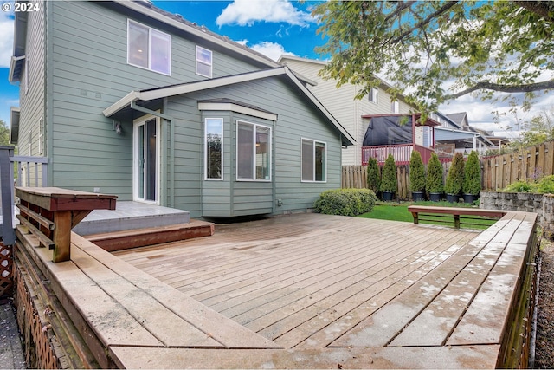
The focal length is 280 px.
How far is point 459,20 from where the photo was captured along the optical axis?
4953 mm

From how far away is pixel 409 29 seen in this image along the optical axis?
5.17 m

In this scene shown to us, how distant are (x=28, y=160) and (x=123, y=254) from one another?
2.71 meters

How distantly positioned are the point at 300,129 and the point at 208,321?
7937 millimetres

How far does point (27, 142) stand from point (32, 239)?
802 cm

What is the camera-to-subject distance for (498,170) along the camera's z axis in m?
9.14

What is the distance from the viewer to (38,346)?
1.99m

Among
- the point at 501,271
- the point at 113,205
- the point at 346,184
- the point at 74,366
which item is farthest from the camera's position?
the point at 346,184

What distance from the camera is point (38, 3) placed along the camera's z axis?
632 centimetres

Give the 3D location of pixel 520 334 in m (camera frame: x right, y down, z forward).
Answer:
(1.34, 0.82, 1.53)

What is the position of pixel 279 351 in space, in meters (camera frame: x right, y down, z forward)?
(0.01, 0.54, 0.91)

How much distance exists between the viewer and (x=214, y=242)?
14.6 feet

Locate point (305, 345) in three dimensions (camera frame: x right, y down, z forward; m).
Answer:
(0.16, 0.88, 1.54)

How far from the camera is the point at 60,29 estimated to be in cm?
565

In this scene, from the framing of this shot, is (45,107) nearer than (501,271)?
No

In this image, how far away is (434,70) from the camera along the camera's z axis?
554cm

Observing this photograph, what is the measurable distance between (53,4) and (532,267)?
8644 millimetres

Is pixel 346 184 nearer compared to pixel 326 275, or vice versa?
pixel 326 275

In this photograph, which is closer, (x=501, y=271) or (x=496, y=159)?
(x=501, y=271)

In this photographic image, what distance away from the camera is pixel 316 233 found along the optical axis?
5344 millimetres

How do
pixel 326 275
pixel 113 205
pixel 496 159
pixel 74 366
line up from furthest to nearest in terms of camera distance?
1. pixel 496 159
2. pixel 326 275
3. pixel 113 205
4. pixel 74 366

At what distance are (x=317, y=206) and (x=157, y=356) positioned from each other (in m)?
8.24

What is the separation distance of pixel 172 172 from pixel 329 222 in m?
3.81
